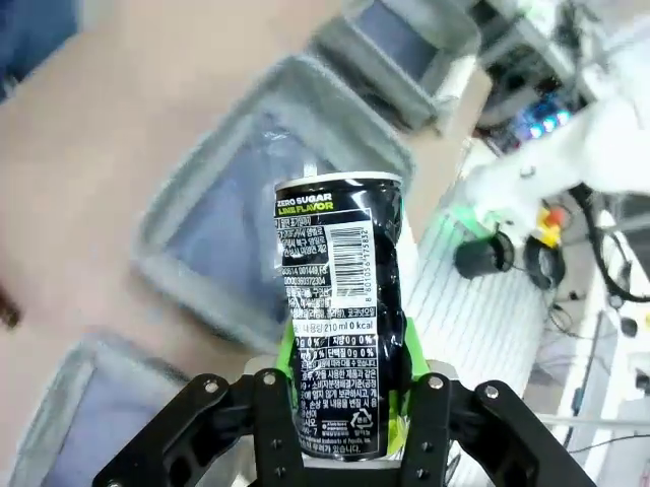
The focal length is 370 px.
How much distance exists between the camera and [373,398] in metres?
0.131

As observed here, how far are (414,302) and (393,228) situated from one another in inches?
22.88

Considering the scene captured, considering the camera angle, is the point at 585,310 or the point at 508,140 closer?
the point at 585,310

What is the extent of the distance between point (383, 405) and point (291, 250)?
0.226ft

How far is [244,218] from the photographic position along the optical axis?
1.417 ft

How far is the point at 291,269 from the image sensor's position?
132 millimetres

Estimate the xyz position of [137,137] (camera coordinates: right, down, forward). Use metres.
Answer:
(-0.231, -0.138, 0.400)

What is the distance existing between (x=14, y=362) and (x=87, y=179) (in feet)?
0.771

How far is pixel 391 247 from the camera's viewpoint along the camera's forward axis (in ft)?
0.430

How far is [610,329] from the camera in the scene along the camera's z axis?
763 mm

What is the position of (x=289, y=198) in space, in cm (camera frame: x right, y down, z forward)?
(-1.3, -1.8, 13.1)

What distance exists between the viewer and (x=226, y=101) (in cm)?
45.4

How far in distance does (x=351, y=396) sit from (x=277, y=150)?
0.385m

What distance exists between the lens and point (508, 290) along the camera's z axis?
31.50 inches

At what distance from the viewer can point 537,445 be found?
81mm

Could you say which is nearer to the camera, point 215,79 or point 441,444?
point 441,444

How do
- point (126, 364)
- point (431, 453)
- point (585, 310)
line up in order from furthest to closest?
point (585, 310), point (126, 364), point (431, 453)

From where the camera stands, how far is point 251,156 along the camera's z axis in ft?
1.471

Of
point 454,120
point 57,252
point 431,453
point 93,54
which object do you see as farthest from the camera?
point 454,120

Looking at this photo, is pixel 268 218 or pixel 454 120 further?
pixel 454 120

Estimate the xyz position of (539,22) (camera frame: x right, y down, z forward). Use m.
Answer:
(0.997, -1.050, 1.269)

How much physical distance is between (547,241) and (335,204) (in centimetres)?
87.8

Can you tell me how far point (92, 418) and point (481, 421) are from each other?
398mm
